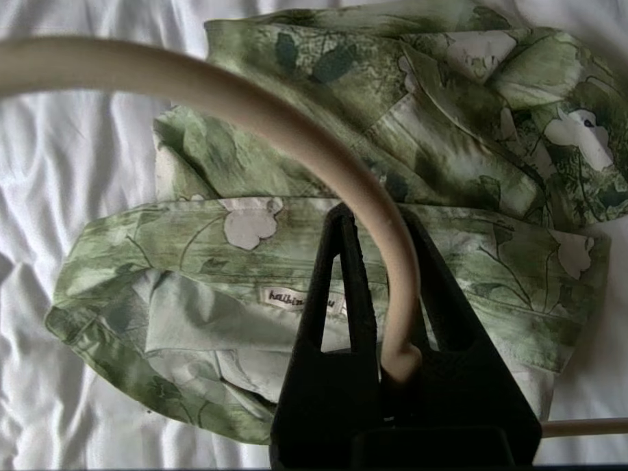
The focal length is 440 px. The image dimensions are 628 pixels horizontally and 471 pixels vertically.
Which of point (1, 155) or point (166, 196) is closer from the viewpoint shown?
point (166, 196)

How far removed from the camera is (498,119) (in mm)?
259

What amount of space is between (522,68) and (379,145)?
0.354 ft

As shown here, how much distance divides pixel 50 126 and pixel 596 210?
401 millimetres

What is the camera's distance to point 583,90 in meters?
0.254

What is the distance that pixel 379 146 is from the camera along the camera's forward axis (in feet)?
0.817

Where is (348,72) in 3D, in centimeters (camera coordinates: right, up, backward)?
(1.9, 9.1, -24.2)

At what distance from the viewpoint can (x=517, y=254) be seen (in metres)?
0.256

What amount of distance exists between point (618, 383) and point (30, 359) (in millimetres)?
443

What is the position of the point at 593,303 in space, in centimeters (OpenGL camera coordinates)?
(18.6, -4.5, -28.2)

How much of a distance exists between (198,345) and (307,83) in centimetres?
17.5

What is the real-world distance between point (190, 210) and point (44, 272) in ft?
0.580

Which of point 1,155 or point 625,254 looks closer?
point 625,254

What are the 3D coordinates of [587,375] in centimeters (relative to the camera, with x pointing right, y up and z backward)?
(19.0, -9.8, -29.5)

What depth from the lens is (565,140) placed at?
0.866 feet

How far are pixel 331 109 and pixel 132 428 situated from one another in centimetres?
28.9

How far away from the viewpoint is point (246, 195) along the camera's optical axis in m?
0.260

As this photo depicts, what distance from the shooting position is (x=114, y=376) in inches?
12.82

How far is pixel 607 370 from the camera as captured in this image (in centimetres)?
29.2

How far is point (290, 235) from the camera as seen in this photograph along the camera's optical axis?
0.258 m
